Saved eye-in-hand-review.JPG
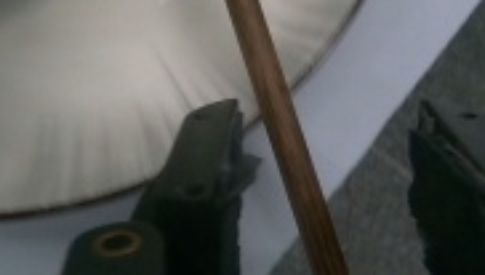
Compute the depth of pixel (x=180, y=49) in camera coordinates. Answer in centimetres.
~14.4cm
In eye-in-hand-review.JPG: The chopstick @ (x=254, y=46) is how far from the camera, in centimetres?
~9.6cm
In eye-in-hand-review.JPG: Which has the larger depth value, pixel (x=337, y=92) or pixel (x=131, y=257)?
pixel (x=337, y=92)
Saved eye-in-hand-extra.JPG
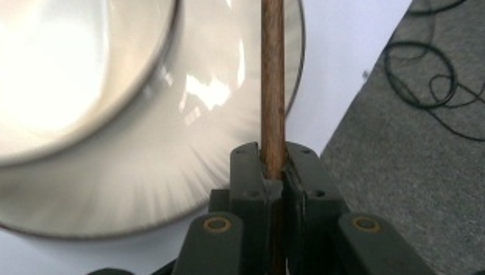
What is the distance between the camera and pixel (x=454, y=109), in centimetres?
~89.6cm
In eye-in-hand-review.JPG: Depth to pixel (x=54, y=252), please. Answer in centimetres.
~15.2cm
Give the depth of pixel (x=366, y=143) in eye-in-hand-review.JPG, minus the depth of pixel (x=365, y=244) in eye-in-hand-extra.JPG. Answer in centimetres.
9.5cm
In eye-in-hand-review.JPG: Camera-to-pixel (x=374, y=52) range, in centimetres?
~15.8cm
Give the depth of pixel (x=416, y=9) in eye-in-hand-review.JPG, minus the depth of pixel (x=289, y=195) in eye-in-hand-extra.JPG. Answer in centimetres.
7.3cm
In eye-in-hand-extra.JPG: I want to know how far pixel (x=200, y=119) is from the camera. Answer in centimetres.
~16.7cm
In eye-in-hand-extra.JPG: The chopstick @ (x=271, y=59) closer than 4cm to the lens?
no
